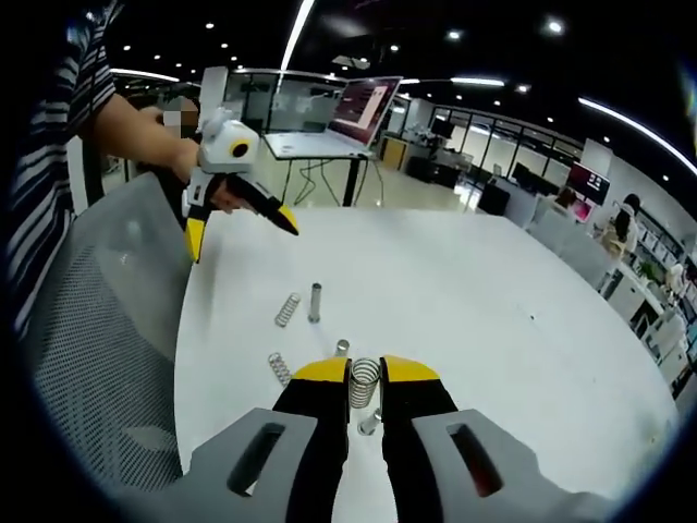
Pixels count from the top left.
how much farther point 297,366 is than point 225,385	43mm
point 517,294 vs point 435,80 nearer camera	point 517,294
distance from point 261,371 to point 253,113	5735mm
